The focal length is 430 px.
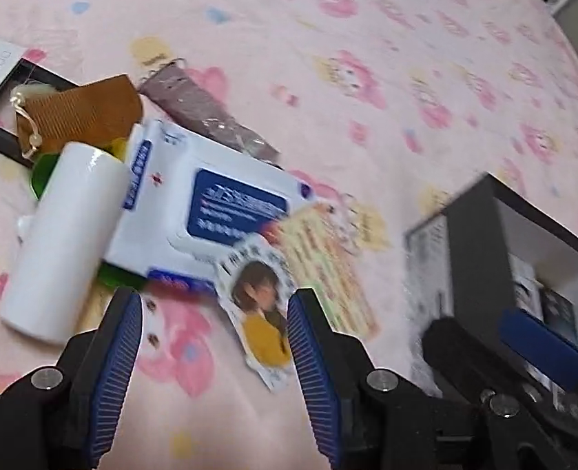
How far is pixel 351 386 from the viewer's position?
8.4cm

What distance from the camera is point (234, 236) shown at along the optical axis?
10.44 inches

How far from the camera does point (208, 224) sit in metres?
0.255

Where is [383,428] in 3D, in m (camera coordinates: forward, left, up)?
(0.073, -0.019, -0.036)

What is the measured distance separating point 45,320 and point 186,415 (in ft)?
0.333

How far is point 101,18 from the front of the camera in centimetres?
31.0

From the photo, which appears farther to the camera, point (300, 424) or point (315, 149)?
point (315, 149)

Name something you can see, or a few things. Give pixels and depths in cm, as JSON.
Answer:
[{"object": "dark open box", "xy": [467, 251], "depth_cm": 33.3}, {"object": "wooden comb", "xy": [83, 110], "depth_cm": 24.9}, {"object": "white tube", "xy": [63, 238], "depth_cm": 18.6}]

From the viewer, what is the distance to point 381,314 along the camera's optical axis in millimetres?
331

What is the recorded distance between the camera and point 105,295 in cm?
23.3

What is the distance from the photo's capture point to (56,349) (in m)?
0.202

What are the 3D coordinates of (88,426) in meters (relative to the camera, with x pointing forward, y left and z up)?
(0.068, 0.036, -0.037)

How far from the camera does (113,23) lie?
315 millimetres

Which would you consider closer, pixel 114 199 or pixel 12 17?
pixel 114 199

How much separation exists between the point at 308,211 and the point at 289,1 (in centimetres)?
31.0

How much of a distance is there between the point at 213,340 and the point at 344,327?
97 millimetres

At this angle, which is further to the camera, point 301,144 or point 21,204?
point 301,144

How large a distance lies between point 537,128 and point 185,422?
76.3 centimetres
